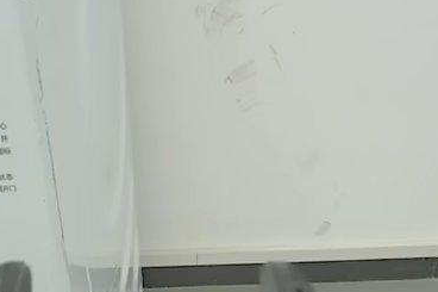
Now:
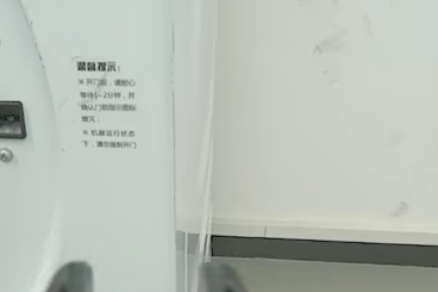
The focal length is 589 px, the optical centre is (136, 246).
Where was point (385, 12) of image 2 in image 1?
[287, 40]
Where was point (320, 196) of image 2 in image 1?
[246, 221]
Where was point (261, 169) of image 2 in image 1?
[186, 199]
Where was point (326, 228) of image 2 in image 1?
[255, 252]
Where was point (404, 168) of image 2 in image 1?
[322, 188]
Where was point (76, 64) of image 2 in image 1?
out of view
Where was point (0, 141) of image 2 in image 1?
out of view
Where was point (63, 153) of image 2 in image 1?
out of view
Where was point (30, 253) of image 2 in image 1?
out of view
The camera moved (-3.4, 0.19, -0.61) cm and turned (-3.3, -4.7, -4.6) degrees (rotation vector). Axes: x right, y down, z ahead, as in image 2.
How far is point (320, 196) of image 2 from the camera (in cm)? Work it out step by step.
Match in image 1: (246, 221)
Lens distortion: small
Without the rotation = (246, 221) rotated by (3.3, 4.7, 4.6) degrees = (300, 197)
Disparity in x = 300 - 320 = -20 px
Pixels from centre = 300 - 136 = 164 px
Depth = (focal length × move right - pixels from centre × move ahead) / disparity = (589 × (-3.4) - 164 × (-0.61)) / (-20) = (-2002.6 - (-100.04)) / (-20) = -1902.56 / (-20) = 95.1 cm
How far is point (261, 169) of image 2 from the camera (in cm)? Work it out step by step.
Match in image 1: (186, 199)
Lens distortion: small
Without the rotation = (186, 199) rotated by (3.3, 4.7, 4.6) degrees = (241, 170)
Disparity in x = 241 - 261 = -20 px
Pixels from centre = 241 - 136 = 105 px
Depth = (focal length × move right - pixels from centre × move ahead) / disparity = (589 × (-3.4) - 105 × (-0.61)) / (-20) = (-2002.6 - (-64.05)) / (-20) = -1938.55 / (-20) = 96.9 cm
